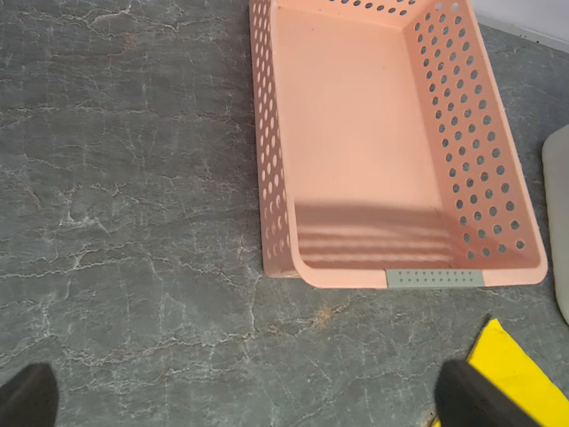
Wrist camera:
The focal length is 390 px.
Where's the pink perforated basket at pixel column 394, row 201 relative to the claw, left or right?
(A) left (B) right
(B) right
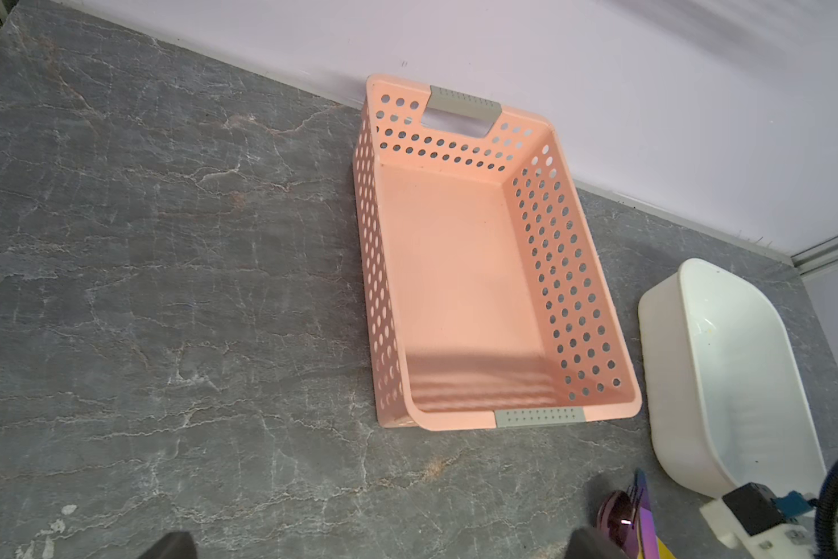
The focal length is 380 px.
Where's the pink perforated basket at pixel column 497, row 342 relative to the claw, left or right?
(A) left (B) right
(B) right
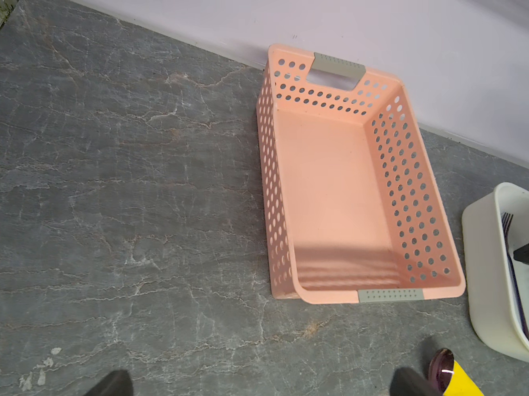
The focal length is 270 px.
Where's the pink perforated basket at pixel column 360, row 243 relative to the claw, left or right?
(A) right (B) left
(A) right
